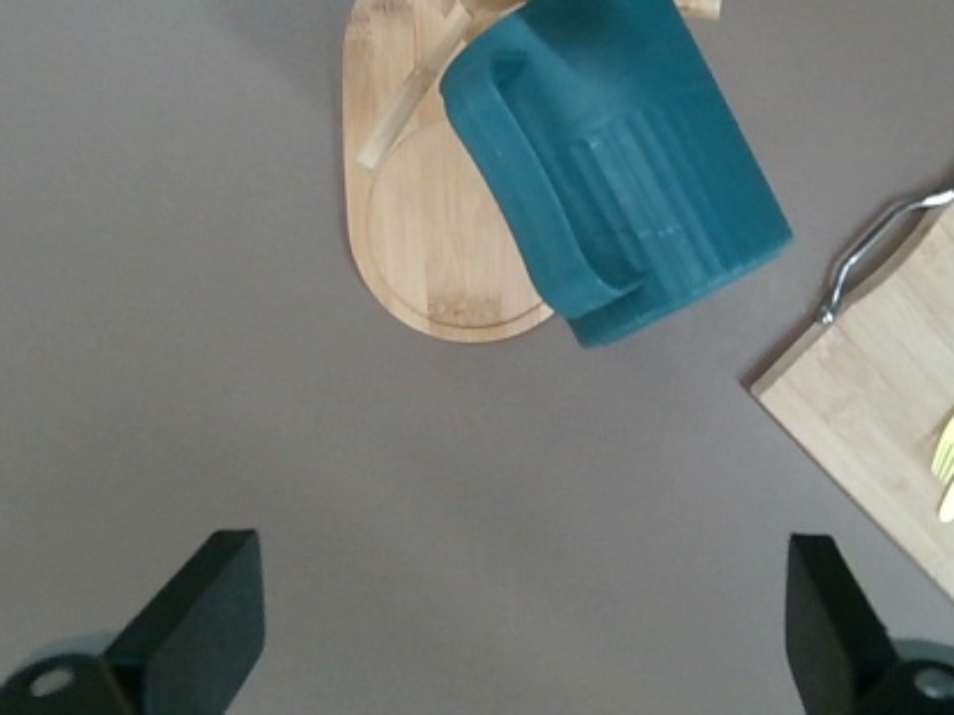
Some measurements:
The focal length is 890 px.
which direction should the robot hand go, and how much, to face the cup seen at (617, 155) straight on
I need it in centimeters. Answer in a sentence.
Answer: To point right at the cup seen at (617, 155), I need to shift 2.1 cm right and 8.1 cm up.
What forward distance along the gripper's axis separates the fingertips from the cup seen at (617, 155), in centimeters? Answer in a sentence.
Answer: Depth-wise, along the approach, the cup seen at (617, 155) lies in front of the fingers by 9.0 cm.
